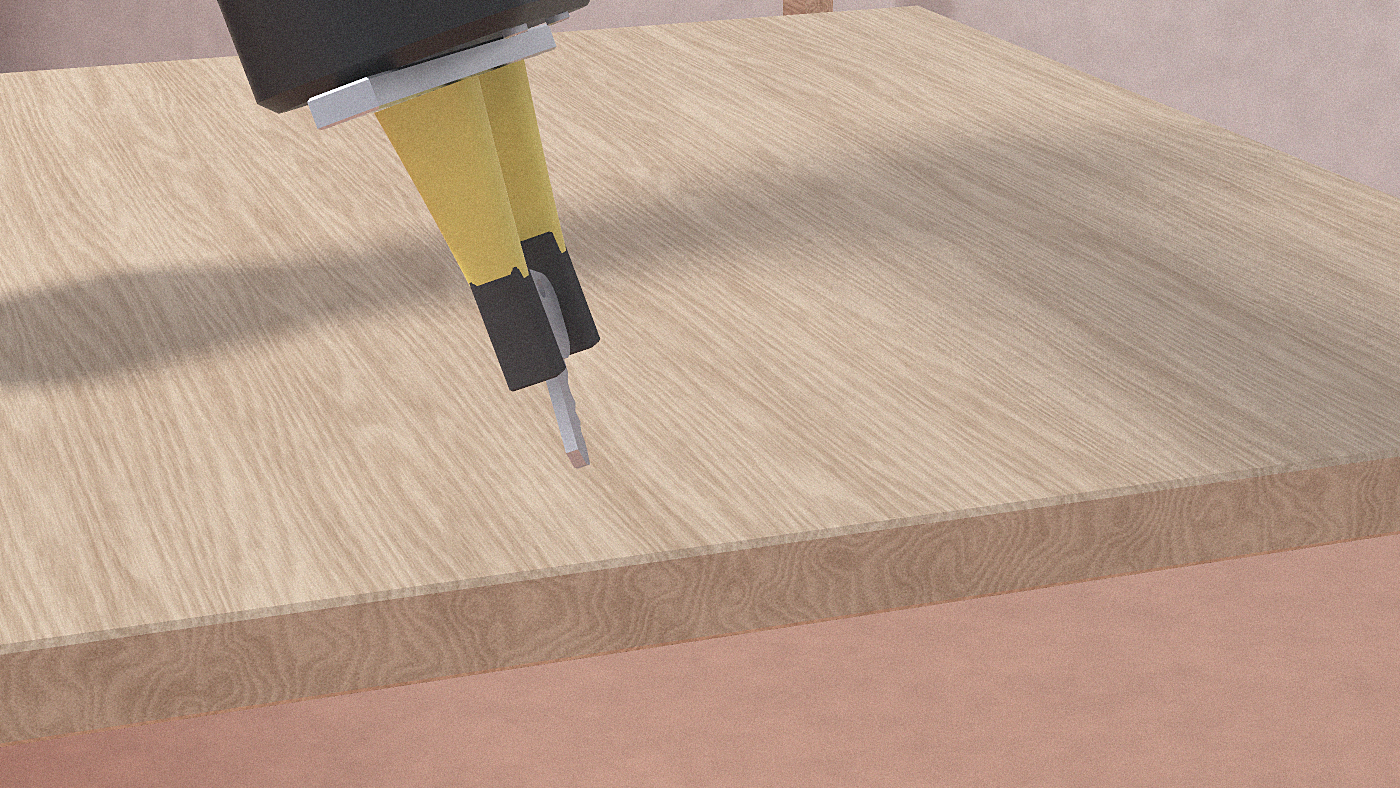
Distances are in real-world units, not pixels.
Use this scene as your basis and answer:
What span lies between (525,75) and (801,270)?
1.584 feet

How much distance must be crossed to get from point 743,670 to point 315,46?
7.156 feet

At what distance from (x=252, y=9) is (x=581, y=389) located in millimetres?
411

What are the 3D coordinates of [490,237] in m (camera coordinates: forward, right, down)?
(0.517, -0.041, -0.030)

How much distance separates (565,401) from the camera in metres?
0.54

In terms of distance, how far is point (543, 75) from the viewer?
1.39 m

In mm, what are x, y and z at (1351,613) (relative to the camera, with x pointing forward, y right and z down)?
(2757, 676, 228)

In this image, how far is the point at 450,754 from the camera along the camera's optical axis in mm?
2463

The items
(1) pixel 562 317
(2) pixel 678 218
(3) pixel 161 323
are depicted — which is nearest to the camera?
(1) pixel 562 317

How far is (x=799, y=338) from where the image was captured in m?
0.94

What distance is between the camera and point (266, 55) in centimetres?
48.9

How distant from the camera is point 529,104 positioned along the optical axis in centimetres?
54.9

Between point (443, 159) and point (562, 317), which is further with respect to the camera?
point (562, 317)

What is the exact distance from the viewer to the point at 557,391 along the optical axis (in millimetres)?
535

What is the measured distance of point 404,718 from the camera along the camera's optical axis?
8.324 feet

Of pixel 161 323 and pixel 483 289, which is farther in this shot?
pixel 161 323

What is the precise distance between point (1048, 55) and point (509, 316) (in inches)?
144.50

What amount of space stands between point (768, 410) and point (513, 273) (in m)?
0.35

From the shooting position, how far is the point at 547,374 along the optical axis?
0.52 m

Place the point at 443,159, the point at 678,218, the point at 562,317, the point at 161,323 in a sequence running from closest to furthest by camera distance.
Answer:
1. the point at 443,159
2. the point at 562,317
3. the point at 161,323
4. the point at 678,218

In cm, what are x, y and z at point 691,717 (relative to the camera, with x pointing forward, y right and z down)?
(253.4, -0.8, 30.8)

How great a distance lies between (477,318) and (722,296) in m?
0.09

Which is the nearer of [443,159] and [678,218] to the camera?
[443,159]
